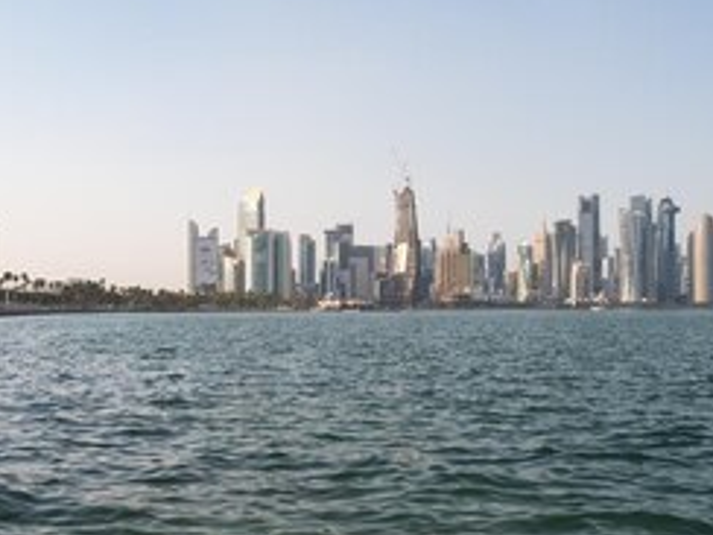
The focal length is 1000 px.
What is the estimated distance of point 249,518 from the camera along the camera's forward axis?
1547cm

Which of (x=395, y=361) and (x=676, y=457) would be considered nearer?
(x=676, y=457)

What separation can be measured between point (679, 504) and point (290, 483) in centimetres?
670

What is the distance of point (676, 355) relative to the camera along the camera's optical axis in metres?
70.2

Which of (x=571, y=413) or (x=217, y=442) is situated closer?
(x=217, y=442)

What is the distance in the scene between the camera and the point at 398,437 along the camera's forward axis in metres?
25.2

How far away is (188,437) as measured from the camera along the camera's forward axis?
25441mm

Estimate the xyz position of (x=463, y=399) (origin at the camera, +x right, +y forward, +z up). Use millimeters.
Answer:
(3728, 35637, -4577)

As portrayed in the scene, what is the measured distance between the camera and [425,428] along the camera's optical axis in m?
27.0

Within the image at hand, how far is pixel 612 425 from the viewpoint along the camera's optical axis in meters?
27.7

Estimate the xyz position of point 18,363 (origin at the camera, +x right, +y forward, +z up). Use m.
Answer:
(-19.92, 59.39, -5.65)

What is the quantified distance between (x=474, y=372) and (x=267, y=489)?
1346 inches

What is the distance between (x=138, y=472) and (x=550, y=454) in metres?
8.81

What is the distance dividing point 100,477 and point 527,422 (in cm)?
1328

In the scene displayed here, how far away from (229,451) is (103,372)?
3112 cm

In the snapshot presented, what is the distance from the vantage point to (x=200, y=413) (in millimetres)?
31253

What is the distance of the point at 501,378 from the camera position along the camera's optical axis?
154 feet

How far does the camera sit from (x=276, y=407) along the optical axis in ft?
108

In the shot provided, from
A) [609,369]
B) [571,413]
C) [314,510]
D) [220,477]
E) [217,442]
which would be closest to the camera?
[314,510]

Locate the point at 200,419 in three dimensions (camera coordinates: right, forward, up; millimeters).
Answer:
(-4566, 29558, -4404)

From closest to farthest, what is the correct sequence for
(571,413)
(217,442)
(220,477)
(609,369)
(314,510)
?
(314,510) < (220,477) < (217,442) < (571,413) < (609,369)

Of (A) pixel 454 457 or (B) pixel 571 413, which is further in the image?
(B) pixel 571 413

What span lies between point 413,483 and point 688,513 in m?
4.79
